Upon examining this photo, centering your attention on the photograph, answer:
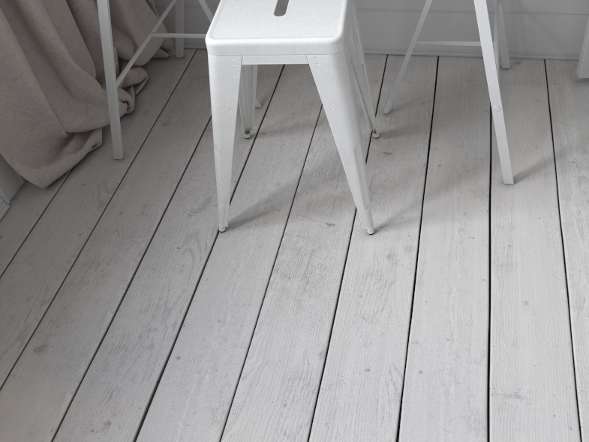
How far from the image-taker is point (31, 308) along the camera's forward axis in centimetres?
164

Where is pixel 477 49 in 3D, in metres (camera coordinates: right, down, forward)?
(0.61, -0.58, 2.20)

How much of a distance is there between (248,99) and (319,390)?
0.89 m

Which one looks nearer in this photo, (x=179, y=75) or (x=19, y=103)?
(x=19, y=103)

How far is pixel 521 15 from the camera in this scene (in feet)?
6.85

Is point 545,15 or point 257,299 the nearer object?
point 257,299

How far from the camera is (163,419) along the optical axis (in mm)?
1391

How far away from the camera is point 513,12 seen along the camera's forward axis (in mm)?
2083

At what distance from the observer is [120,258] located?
1.73 m

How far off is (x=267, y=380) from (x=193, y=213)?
0.57m

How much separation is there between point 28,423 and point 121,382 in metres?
0.20

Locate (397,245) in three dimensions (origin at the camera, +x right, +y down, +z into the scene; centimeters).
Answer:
(26, 6, 166)

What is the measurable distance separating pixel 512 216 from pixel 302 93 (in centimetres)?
82

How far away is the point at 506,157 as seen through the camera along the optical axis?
5.60ft

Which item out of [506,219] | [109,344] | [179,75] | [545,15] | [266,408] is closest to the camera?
[266,408]

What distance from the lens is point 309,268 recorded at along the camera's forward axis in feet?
5.37

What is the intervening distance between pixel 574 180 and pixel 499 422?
757mm

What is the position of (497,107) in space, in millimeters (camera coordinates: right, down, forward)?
(497, -277, 1602)

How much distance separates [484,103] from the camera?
2.03m

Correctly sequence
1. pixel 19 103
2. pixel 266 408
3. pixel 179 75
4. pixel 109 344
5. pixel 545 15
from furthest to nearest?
1. pixel 179 75
2. pixel 545 15
3. pixel 19 103
4. pixel 109 344
5. pixel 266 408

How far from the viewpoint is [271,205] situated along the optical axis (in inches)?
71.2

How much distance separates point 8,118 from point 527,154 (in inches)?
56.0

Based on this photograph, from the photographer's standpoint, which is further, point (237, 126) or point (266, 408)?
point (237, 126)
